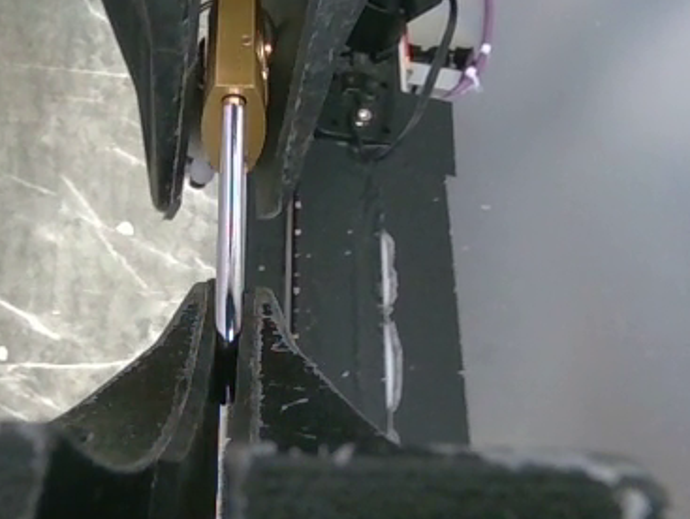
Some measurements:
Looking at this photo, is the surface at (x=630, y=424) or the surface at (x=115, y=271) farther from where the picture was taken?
surface at (x=630, y=424)

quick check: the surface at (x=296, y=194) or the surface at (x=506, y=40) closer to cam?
surface at (x=296, y=194)

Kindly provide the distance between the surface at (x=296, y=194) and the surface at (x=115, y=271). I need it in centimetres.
13.6

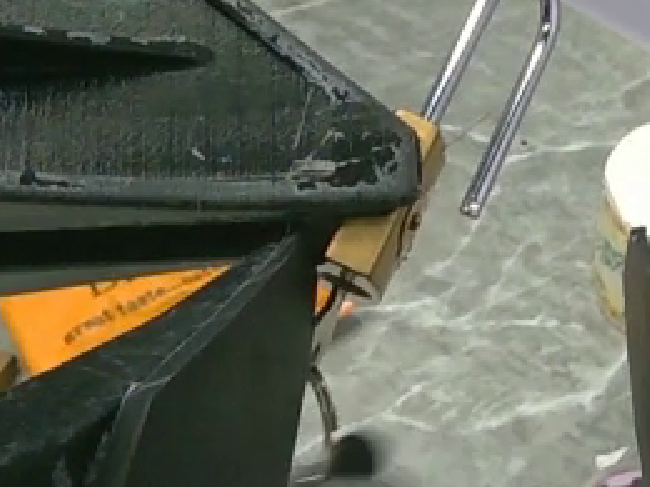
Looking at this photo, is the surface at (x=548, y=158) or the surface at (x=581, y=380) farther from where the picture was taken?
surface at (x=548, y=158)

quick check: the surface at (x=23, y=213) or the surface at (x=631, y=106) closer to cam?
surface at (x=23, y=213)

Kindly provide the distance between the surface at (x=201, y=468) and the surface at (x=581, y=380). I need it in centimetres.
47.9

